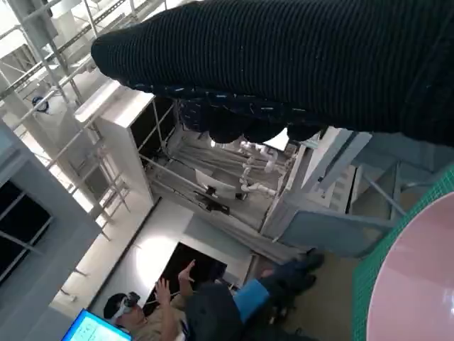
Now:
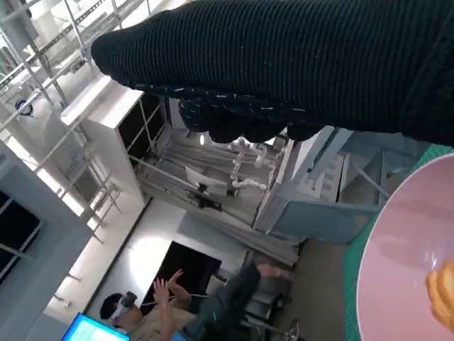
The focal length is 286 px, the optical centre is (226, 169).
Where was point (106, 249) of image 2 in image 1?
[113, 246]
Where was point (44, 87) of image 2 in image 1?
[60, 84]
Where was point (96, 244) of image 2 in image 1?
[104, 241]
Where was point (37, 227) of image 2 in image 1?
[48, 222]
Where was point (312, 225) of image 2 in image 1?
[321, 236]
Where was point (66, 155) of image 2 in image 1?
[78, 152]
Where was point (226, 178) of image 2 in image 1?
[235, 182]
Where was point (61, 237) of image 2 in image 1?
[70, 233]
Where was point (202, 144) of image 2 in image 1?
[213, 146]
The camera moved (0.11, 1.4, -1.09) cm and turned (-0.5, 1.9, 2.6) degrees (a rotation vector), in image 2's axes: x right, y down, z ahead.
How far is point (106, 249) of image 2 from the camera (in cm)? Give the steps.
In image 1: (113, 246)
Lens distortion: small
Without the rotation = (113, 246) rotated by (0.5, -1.9, -2.6) degrees = (106, 250)
Shift in y = 250 - 249 = 1 px, too small to triangulate
Depth ≈ 398.3 cm
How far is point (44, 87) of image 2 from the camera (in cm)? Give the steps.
In image 1: (60, 84)
Lens distortion: small
Without the rotation = (60, 84) rotated by (0.5, -1.9, -2.6) degrees = (43, 88)
Shift in x = 43 - 44 = -1 px, too small to triangulate
Depth ≈ 222.5 cm
